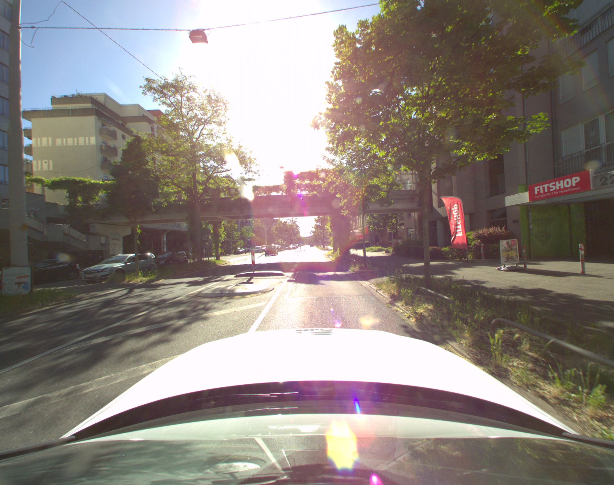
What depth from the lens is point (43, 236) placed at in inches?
652

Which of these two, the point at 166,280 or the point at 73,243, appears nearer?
the point at 166,280

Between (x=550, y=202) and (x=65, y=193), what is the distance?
36433 mm

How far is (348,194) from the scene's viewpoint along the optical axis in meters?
12.2

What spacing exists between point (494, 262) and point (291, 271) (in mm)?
9869

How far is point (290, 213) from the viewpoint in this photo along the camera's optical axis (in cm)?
2621

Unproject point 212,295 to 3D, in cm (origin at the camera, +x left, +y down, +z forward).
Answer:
(293, 159, 679)

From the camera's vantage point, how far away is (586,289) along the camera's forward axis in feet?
16.8

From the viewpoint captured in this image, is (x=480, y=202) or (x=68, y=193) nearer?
(x=480, y=202)

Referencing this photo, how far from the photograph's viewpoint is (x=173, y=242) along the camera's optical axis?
161 ft

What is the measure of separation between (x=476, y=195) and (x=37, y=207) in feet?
110

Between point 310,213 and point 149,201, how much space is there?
1656 centimetres

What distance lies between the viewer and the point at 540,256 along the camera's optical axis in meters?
11.8

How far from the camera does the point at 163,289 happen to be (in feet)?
29.8

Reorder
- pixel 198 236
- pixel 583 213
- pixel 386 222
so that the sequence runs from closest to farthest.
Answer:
pixel 583 213, pixel 198 236, pixel 386 222

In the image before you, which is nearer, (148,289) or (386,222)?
(148,289)

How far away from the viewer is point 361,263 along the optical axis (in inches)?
556

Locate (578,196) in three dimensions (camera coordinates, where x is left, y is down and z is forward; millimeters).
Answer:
(-11328, -1870, 9731)

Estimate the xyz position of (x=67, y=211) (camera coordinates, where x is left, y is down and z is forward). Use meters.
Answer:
(22.86, -2.79, 21.55)

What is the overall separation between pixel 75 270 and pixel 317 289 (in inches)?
754

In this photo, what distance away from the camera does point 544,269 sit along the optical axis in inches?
316

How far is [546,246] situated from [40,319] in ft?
65.3

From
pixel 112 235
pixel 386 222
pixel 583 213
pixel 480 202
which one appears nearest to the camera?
pixel 583 213
